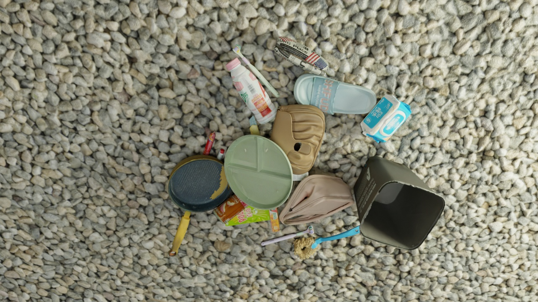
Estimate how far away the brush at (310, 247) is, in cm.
130.7
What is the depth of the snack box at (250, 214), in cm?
127.7
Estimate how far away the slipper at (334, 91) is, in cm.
109.5
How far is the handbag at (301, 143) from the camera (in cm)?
109.6
